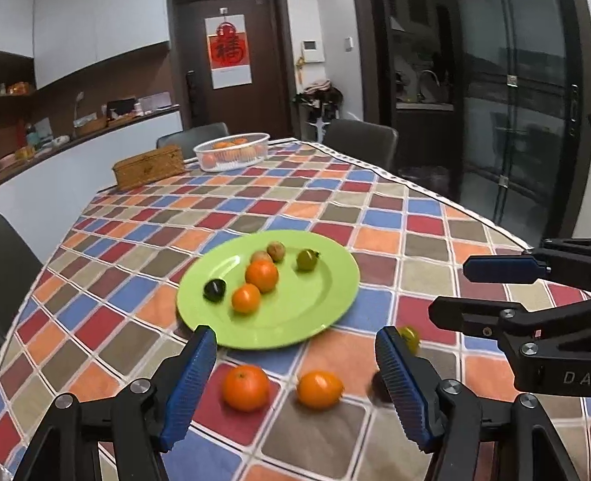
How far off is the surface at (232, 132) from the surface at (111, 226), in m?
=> 1.958 meters
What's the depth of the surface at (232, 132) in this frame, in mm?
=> 2329 millimeters
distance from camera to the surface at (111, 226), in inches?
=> 23.4 inches
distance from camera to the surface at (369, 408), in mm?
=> 199 millimeters
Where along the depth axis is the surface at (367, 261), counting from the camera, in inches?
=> 14.8 inches
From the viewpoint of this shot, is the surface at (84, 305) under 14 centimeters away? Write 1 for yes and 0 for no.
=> 0
